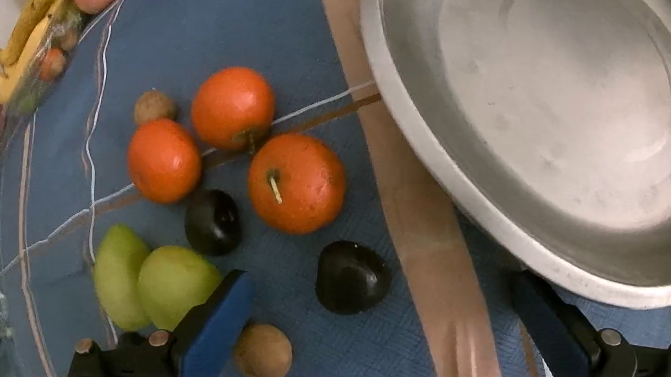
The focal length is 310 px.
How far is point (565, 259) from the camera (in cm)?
7.8
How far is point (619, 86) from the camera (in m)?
0.115
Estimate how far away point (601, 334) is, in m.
0.061
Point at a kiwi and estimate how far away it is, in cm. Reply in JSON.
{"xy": [262, 352], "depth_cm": 9.6}
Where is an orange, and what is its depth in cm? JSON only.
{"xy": [296, 183], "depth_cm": 9.6}
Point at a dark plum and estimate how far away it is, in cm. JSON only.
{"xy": [351, 277], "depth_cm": 9.9}
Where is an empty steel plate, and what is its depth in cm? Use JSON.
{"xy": [573, 81], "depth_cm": 11.8}
